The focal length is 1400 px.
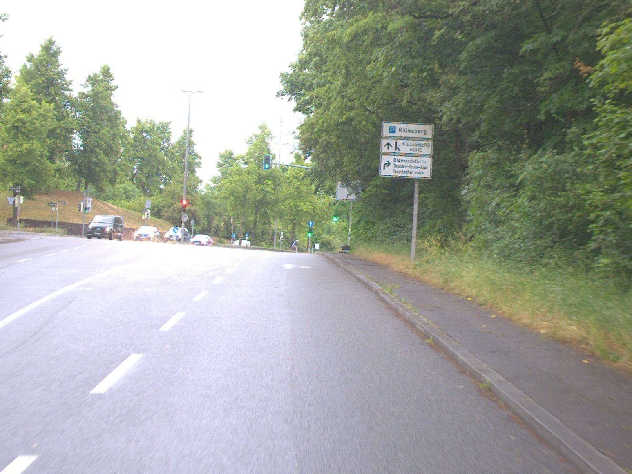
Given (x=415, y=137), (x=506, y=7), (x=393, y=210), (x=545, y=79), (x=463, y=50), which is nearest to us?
(x=506, y=7)

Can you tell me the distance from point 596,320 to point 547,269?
4.84m

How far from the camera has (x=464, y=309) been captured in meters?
20.1

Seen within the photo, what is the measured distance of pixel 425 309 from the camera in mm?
20015

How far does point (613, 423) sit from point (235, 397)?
3135 mm

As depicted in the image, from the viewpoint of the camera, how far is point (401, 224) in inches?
2218

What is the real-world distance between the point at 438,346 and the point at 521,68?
11904 mm

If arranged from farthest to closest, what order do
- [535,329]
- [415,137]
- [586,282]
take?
[415,137] > [586,282] > [535,329]

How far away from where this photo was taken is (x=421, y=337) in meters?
16.7

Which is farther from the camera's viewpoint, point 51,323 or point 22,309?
point 22,309

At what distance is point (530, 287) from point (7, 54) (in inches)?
1929

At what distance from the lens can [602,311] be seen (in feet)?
51.6

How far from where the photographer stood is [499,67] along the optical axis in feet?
105

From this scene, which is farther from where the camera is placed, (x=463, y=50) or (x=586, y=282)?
(x=463, y=50)

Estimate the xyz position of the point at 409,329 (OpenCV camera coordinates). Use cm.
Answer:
(120, 117, 1794)

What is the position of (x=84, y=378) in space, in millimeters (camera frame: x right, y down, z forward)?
(-1998, 1210, 12122)

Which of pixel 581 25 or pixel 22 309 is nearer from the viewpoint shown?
pixel 22 309

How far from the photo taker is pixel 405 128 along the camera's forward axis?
40151 mm

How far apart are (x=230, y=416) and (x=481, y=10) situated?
2061 cm

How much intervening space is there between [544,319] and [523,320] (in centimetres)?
142

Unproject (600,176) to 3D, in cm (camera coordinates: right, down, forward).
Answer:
(458, -96, 2247)

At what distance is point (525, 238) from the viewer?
24923mm

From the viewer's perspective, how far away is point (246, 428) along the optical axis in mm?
9771
